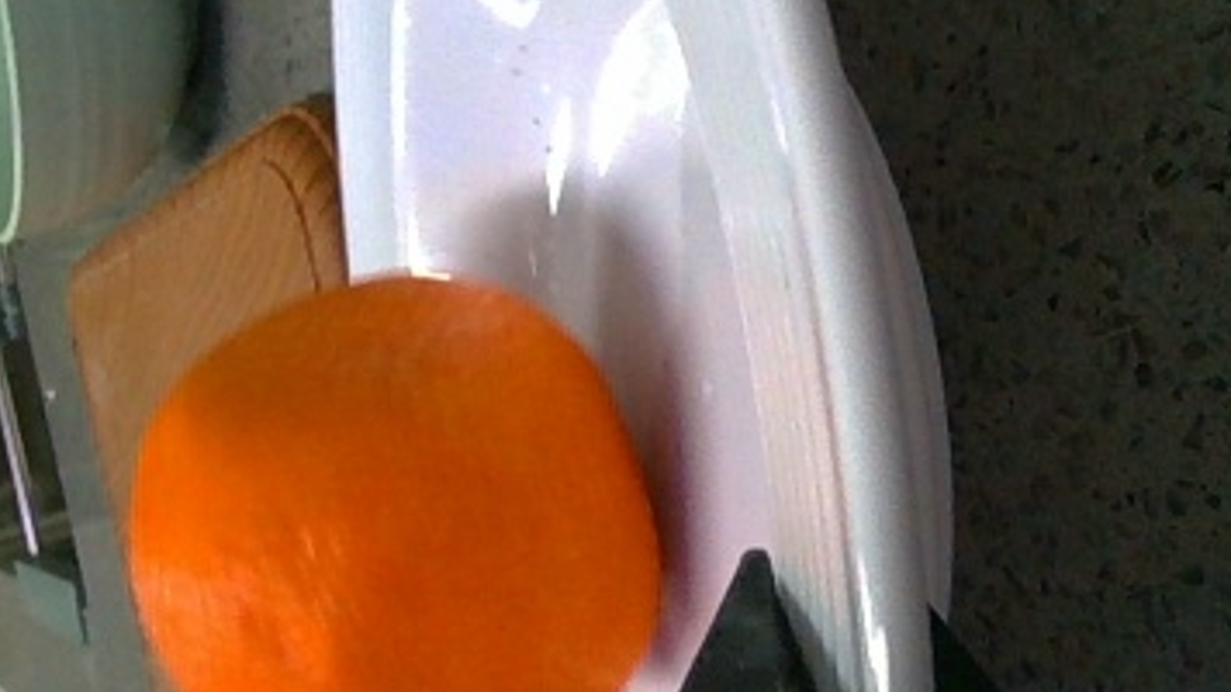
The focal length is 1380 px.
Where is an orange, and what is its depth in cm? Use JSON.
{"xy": [395, 544], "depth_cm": 15.5}
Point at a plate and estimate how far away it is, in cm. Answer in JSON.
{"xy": [603, 119], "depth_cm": 18.8}
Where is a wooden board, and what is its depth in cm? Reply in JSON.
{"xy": [247, 233], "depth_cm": 33.9}
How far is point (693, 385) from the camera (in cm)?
17.3
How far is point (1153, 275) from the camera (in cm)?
14.4
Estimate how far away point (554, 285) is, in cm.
20.8
